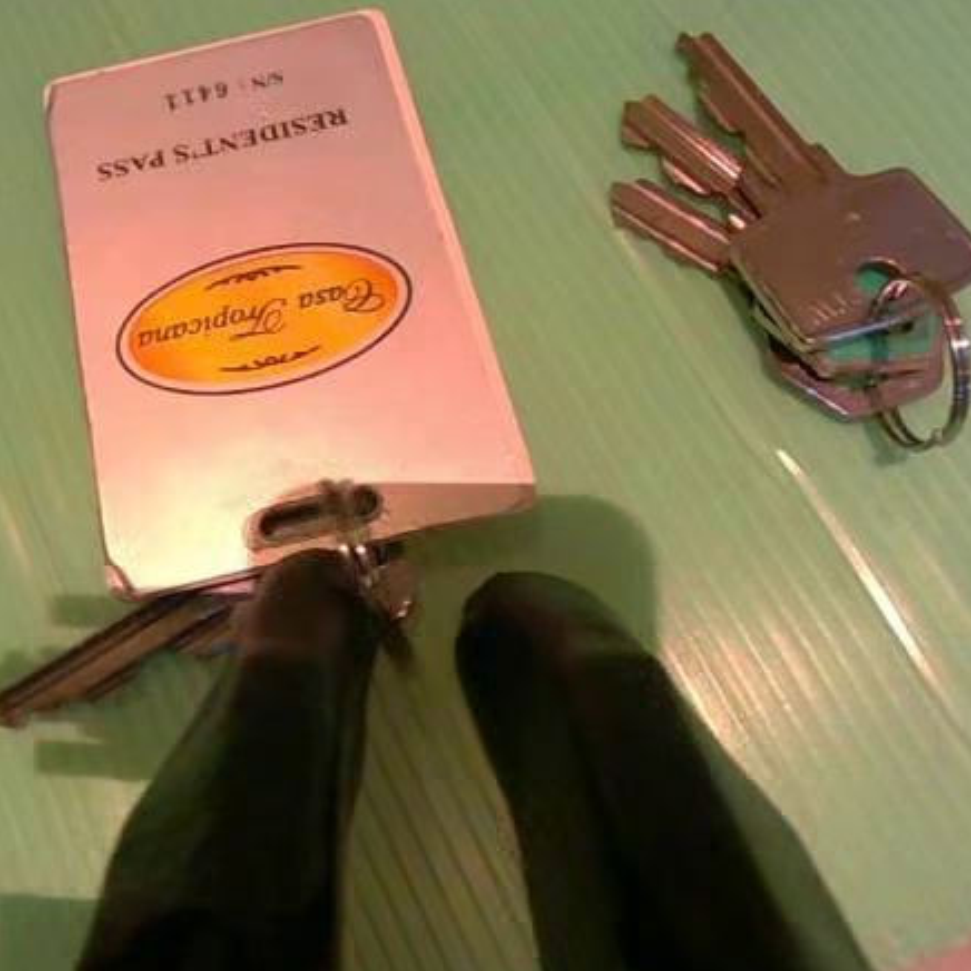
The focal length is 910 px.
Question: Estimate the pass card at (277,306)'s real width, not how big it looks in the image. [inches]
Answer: Approx. 2.1in

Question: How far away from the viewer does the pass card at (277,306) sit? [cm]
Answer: Approx. 11.8cm

